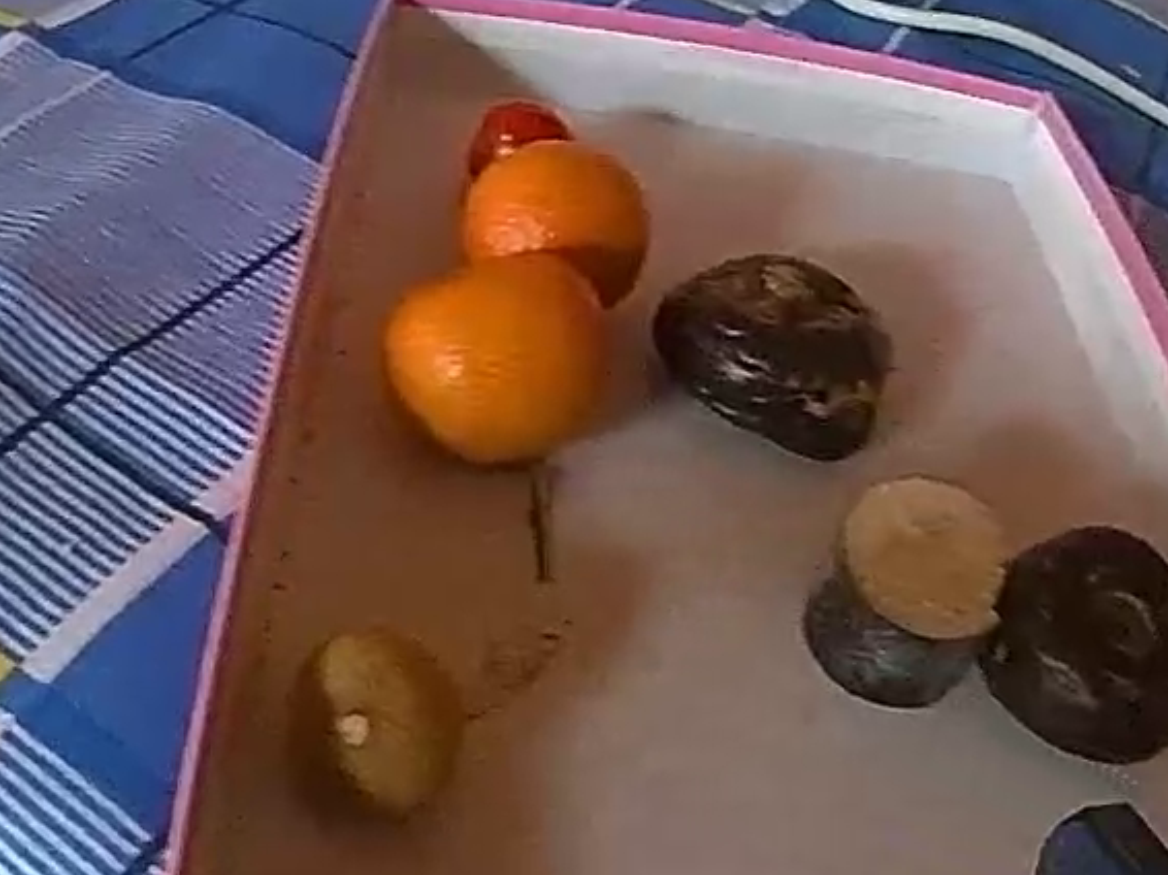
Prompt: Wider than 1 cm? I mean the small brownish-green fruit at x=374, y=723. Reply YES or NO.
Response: YES

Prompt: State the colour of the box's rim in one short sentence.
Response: The rim is pink.

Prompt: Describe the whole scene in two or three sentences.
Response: A shallow box with a pink rim and a pale inside sits on a blue and white patterned cloth. Inside it are two orange citrus-like fruits, a shiny red item partly hidden behind them, a brownish-green oval item, dark brown glossy lumpy items and a tan-topped round item with a dark grey lower part. Another dark object is partly cut off at the bottom right corner.

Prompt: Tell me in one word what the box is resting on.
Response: Cloth

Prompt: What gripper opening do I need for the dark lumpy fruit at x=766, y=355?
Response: About 4.9 cm

